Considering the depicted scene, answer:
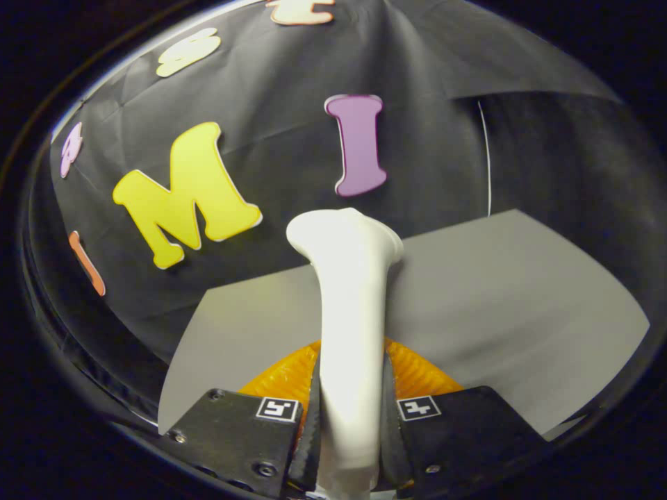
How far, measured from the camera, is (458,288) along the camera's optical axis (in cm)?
16.9

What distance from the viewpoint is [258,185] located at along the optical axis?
1.543 feet

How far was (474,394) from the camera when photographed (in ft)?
0.181

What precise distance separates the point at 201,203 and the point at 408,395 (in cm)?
54.8

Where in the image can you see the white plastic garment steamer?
(347, 312)

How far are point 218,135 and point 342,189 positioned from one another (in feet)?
1.113

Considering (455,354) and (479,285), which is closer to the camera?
(455,354)

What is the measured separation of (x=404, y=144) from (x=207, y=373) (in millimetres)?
590

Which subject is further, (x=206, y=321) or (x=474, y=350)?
(x=206, y=321)

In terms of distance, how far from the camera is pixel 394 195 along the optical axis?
51.9cm

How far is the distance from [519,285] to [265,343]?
9.39 inches

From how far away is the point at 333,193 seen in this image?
0.510 meters

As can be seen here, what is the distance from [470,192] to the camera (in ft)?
1.576

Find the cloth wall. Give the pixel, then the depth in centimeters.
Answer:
(264, 125), 40.4 centimeters

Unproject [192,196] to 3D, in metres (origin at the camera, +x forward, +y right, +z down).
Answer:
(0.434, -0.336, -0.144)

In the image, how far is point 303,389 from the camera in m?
0.082

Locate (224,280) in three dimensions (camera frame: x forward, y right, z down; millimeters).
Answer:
(555, -298, 92)

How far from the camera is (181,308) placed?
1.851ft

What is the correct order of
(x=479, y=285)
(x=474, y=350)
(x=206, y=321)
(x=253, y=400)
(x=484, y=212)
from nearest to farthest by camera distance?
(x=253, y=400)
(x=474, y=350)
(x=479, y=285)
(x=206, y=321)
(x=484, y=212)
